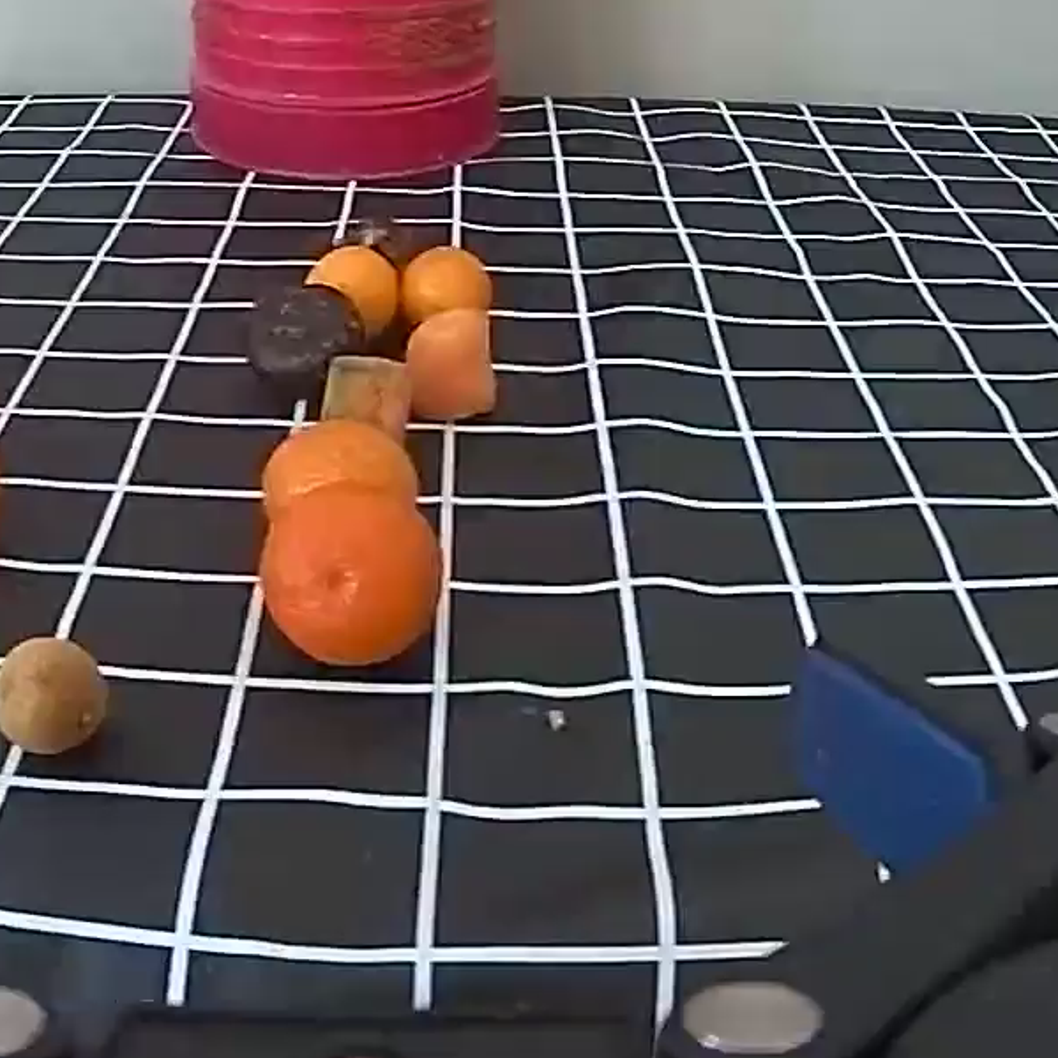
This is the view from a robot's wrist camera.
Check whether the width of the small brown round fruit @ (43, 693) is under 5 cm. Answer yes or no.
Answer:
yes
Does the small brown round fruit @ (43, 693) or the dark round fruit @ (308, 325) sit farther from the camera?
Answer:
The dark round fruit is more distant.
